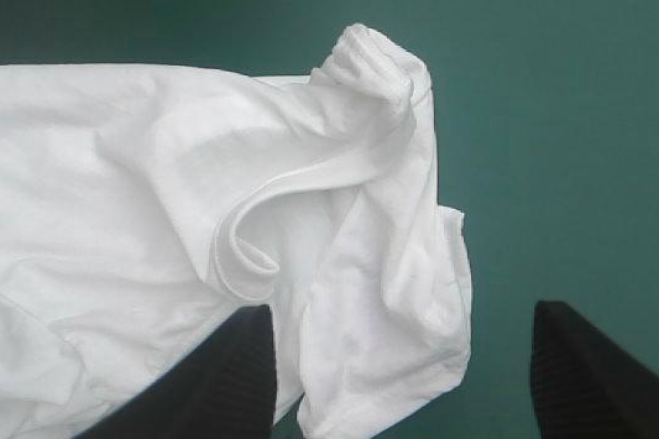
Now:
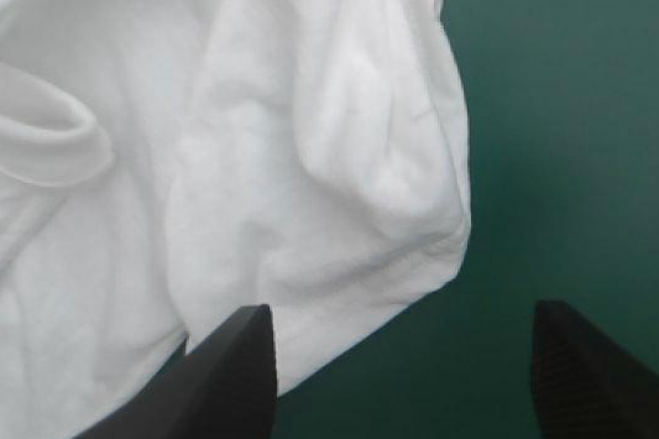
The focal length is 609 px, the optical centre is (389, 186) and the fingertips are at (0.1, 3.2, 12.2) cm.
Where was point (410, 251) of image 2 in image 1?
[437, 362]
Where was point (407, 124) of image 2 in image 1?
[442, 286]
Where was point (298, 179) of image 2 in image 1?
[375, 314]
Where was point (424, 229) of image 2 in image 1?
[448, 345]
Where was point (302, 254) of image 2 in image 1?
[373, 358]
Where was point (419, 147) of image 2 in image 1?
[448, 300]
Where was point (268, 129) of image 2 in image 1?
[362, 284]
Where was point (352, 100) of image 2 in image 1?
[414, 271]
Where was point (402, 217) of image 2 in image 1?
[438, 335]
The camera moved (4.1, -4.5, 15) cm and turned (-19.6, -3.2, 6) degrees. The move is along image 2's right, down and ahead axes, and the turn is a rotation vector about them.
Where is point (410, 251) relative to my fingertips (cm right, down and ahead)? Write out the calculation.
Same point in image 1: (437, 362)
Lens distortion: small
Corrected for the turn = (437, 362) rotated by (19.6, 3.2, -6) degrees = (476, 142)
Parallax in y = 142 − 251 = -109 px
Pixels from centre = 142 − 186 = -44 px
Depth = (focal length × move down − pixels from centre × move ahead) / parallax = (609 × (-4.5) − (-44) × 15) / (-109) = (-2740.5 − (-660)) / (-109) = -2080.5 / (-109) = 19.1 cm
Right of the camera = (x − centre x) × depth / focal length = (410 − 389) × 19.1 / 609 = 0.7 cm
Down from the camera = (y − centre y) × depth / focal length = (251 − 186) × 19.1 / 609 = 2.0 cm
Offset = (right, down, depth) − fingertips = (0.7, 2.0, 19.1) − (0.1, 3.2, 12.2) = (0.6, -1.2, 6.9) cm
Between the fingers? no
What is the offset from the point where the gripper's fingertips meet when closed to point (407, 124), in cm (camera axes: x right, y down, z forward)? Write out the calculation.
Same point in image 1: (442, 286)
Lens distortion: small
Corrected for the turn = (442, 286) rotated by (19.6, 3.2, -6) degrees = (476, 68)
Parallax in x = 476 − 407 = 69 px
Pixels from centre = 476 − 389 = 87 px
Depth = (focal length × move right − pixels from centre × move ahead) / parallax = (609 × 4.1 − 87 × 15) / 69 = (2496.9 − 1305) / 69 = 1191.9 / 69 = 17.3 cm
Right of the camera = (x − centre x) × depth / focal length = (407 − 389) × 17.3 / 609 = 0.5 cm
Down from the camera = (y − centre y) × depth / focal length = (124 − 186) × 17.3 / 609 = -1.8 cm
Offset = (right, down, depth) − fingertips = (0.5, -1.8, 17.3) − (0.1, 3.2, 12.2) = (0.4, -5.0, 5.1) cm
Between the fingers? no
